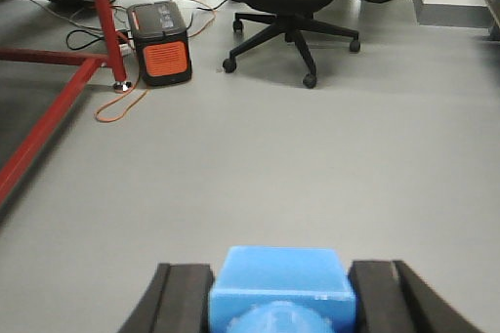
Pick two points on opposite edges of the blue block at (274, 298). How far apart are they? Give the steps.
Physical size ≈ 3.0 cm
Endpoints: (210, 293), (354, 305)
Size in pixels = √((354 - 210)² + (305 - 293)²) = 144 px
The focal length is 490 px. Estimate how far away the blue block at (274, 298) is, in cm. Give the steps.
Distance = focal length · physical size / size in pixels = 490 · 3.0 / 144 = 10.2 cm
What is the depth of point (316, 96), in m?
2.04
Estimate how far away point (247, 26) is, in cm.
246.7
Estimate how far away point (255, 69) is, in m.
2.18
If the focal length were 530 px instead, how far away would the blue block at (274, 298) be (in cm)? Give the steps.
Distance = focal length · physical size / size in pixels = 530 · 3.0 / 144 = 11.0 cm
